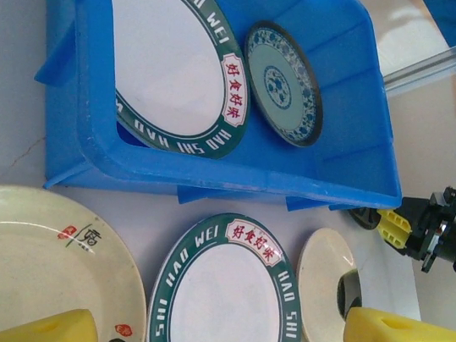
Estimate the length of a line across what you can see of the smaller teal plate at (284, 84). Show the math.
Actual size ≈ 14.8 cm
Edge pixels: (260, 22), (307, 145)
Size in the image = √((307 − 260)² + (145 − 22)²) = 132 px
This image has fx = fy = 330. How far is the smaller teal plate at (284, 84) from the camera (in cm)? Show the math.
Depth = focal length × actual size ÷ size in the image = 330 × 14.8 ÷ 132 = 37.0 cm
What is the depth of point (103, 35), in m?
0.13
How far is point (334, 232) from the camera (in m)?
0.42
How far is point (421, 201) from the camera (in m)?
0.48
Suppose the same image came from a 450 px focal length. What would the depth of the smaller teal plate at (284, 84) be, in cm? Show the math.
Depth = focal length × actual size ÷ size in the image = 450 × 14.8 ÷ 132 = 50.5 cm
